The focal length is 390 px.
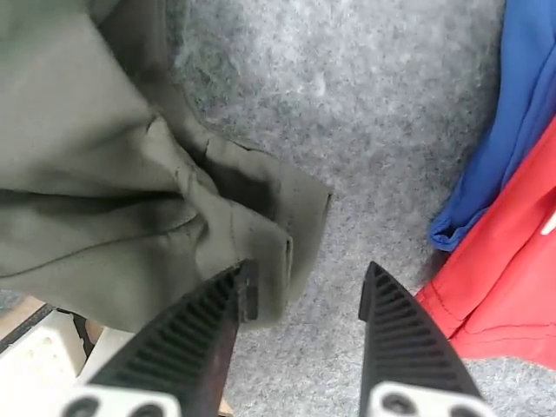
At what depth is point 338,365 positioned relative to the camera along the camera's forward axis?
0.740ft

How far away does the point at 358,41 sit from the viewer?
0.567 ft

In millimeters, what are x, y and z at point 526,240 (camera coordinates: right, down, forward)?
(96, 13, 157)

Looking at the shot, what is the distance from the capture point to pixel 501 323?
0.600 ft

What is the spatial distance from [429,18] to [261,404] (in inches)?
8.61

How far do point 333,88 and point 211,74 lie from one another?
54 mm

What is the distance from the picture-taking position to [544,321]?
19.2cm

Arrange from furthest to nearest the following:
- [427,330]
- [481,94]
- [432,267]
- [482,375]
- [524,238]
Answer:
1. [482,375]
2. [432,267]
3. [481,94]
4. [524,238]
5. [427,330]

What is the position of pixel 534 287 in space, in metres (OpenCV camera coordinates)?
(0.108, 0.034, 0.171)

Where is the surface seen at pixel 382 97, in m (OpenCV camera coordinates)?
(0.044, -0.051, 0.182)

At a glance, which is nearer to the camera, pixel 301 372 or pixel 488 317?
pixel 488 317

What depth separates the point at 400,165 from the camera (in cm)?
19.3

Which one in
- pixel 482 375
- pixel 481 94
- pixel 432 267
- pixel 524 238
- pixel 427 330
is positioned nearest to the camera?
pixel 427 330

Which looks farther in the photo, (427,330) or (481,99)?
(481,99)

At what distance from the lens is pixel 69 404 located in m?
0.070

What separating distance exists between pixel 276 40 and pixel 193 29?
0.115ft

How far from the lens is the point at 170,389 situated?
0.079 meters

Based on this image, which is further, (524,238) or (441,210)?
(441,210)

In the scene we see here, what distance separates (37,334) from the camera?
0.180 m

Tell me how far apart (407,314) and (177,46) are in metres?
0.138

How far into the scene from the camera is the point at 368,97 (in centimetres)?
18.1

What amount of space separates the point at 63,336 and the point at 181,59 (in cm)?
13.8

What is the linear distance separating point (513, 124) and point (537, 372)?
0.175 meters
